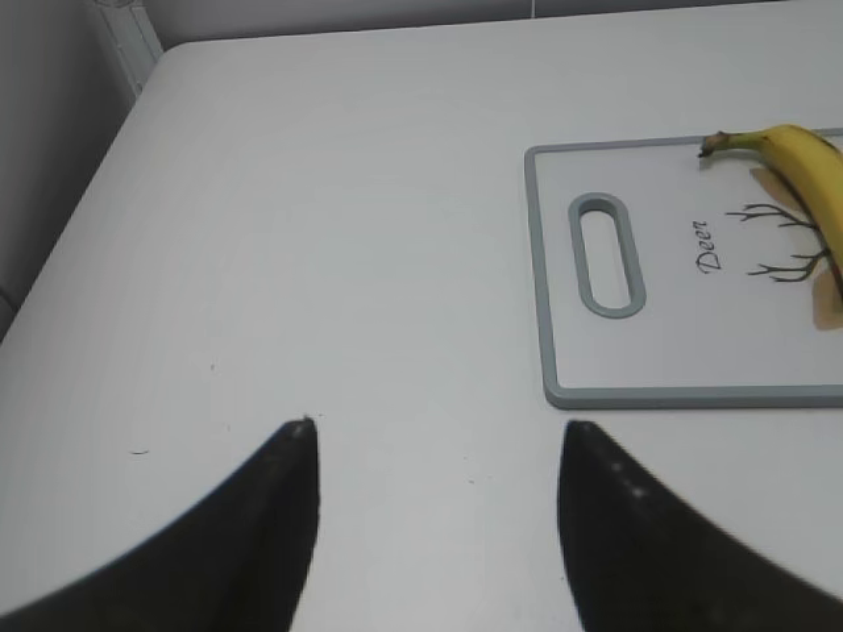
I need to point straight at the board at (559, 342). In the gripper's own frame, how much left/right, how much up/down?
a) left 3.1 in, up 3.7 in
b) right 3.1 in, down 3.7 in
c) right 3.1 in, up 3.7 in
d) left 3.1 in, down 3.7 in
b)
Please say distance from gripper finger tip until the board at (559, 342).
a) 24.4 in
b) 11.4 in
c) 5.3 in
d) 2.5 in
b)
